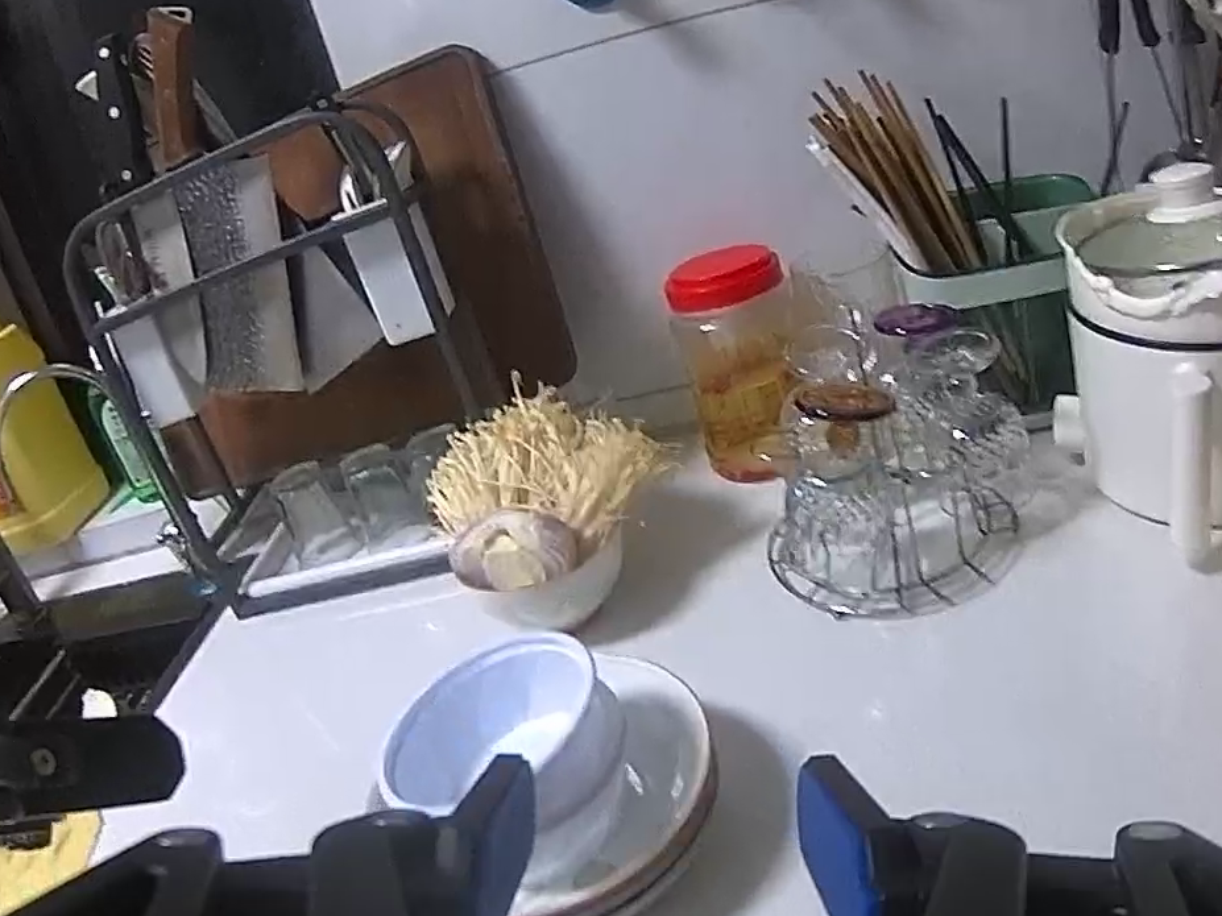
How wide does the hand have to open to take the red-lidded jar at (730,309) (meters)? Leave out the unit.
0.077

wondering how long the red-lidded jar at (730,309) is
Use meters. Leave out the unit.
0.183

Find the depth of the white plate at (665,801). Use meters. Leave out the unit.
0.453

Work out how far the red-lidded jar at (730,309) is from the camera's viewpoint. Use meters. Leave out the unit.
0.715

